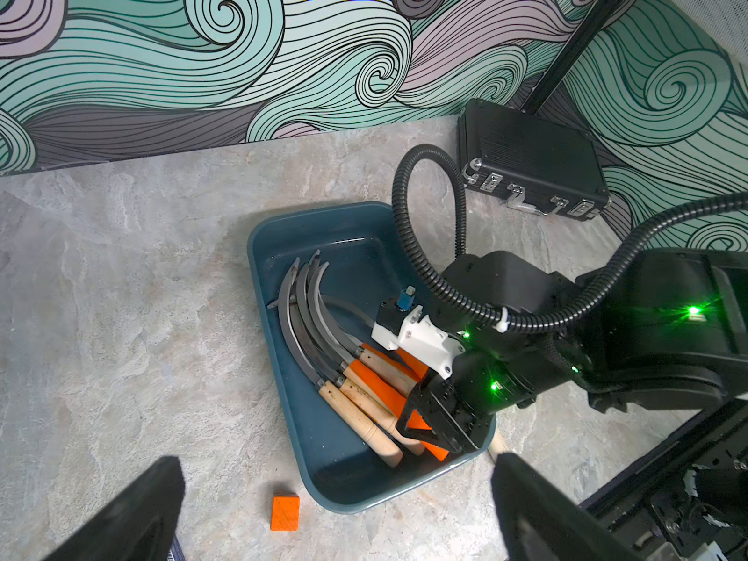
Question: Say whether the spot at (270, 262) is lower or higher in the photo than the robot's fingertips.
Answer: higher

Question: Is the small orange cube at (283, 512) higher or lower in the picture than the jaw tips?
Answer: lower

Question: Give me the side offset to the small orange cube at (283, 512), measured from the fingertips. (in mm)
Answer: left: 58 mm

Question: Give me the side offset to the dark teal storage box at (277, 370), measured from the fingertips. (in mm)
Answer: left: 69 mm

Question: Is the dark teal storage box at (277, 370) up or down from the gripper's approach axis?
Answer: down

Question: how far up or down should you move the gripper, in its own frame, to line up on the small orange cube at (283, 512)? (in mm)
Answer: down: 270 mm

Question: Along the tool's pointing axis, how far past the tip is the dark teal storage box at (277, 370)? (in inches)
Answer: 8.6 in

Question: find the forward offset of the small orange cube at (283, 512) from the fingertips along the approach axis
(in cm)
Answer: 13.6 cm

